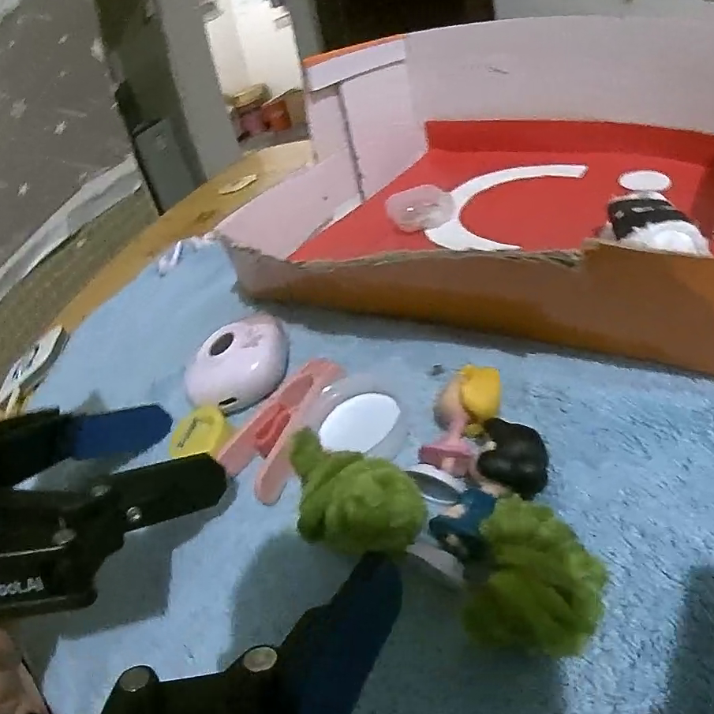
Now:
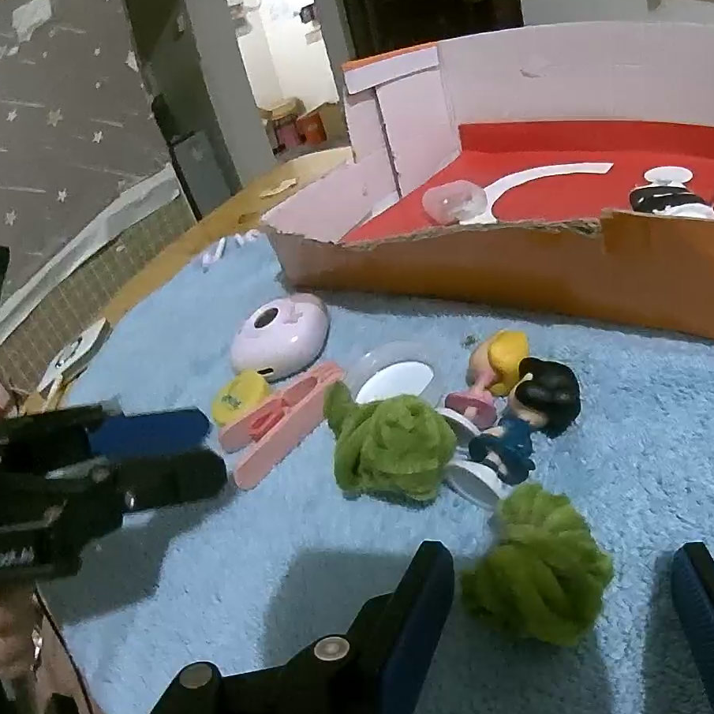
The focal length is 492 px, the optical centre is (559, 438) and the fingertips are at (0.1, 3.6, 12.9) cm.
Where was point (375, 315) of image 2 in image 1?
[337, 336]
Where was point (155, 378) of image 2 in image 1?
[112, 399]
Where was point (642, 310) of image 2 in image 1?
[621, 340]
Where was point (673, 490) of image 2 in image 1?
[656, 542]
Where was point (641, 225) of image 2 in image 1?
[624, 258]
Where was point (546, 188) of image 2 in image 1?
[517, 194]
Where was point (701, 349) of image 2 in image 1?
[684, 384]
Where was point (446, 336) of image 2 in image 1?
[412, 365]
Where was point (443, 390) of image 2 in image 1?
[411, 428]
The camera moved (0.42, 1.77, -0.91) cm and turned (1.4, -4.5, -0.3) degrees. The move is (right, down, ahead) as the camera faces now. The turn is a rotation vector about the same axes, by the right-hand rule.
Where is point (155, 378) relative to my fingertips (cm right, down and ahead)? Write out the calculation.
Same point in image 1: (112, 399)
Lens distortion: too large to triangulate
Depth by eye: about 21.6 cm
Right of the camera: about -24.0 cm
Down from the camera: about -3.5 cm
From the fingertips = (right, down, depth) - fingertips = (-24.0, -3.5, 21.6) - (0.1, 3.6, 12.9) = (-24.1, -7.1, 8.7) cm
Would the fingertips close on that exact spot? no
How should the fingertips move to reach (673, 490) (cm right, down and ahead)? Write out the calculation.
Same point in image 1: (656, 542)
Lens distortion: small
With the camera's turn undone = (656, 542) rotated by (-1.4, 4.5, 0.3) degrees = (697, 557)
Parallax in y = 557 - 490 = 67 px
Pixels from centre = 557 - 438 = 119 px
Depth = (focal length * move down - pixels from centre * move ahead) / parallax = (492 * 1.77 - 119 * (-0.91)) / 67 = (870.84 - (-108.29)) / 67 = 979.13 / 67 = 14.6 cm
Right of the camera = (x - centre x) * depth / focal length = (673 - 559) * 14.6 / 492 = 3.4 cm
Down from the camera = (y - centre y) * depth / focal length = (490 - 438) * 14.6 / 492 = 1.5 cm
From the fingertips = (right, down, depth) - fingertips = (3.4, 1.5, 14.6) - (0.1, 3.6, 12.9) = (3.3, -2.1, 1.7) cm
Would the fingertips close on that exact spot? no
